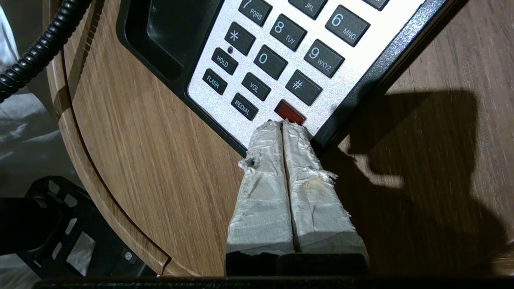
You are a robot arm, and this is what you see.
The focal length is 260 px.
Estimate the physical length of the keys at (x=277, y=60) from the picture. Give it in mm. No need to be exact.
14 mm
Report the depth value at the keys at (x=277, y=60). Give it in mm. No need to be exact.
113 mm
